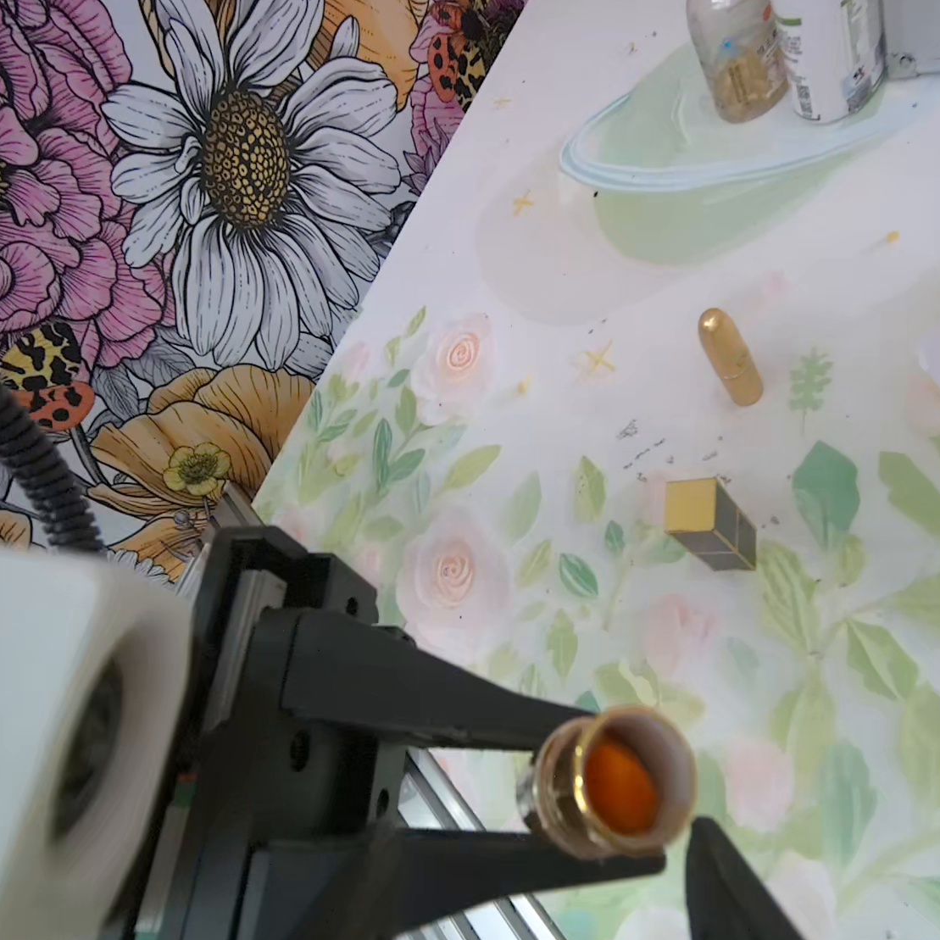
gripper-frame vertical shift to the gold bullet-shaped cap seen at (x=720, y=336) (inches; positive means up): 1.4
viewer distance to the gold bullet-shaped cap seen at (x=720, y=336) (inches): 11.1
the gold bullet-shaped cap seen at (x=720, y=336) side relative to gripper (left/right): right
